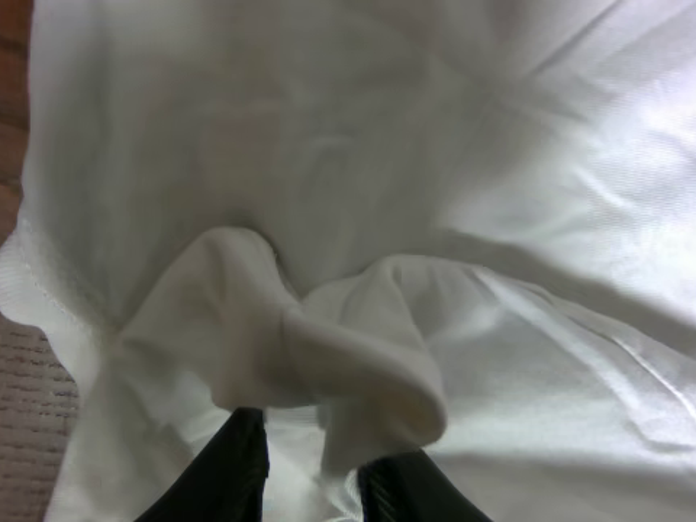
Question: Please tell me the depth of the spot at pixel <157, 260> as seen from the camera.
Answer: Around 3.9 in.

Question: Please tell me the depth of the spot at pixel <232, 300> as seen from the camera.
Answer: Around 3.9 in.

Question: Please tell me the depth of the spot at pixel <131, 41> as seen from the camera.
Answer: Around 3.3 in.

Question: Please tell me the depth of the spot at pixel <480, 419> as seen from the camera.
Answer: Around 5.2 in.

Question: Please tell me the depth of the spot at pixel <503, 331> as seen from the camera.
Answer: Around 4.9 in.

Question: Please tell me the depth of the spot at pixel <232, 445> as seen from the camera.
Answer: Around 2.9 in.

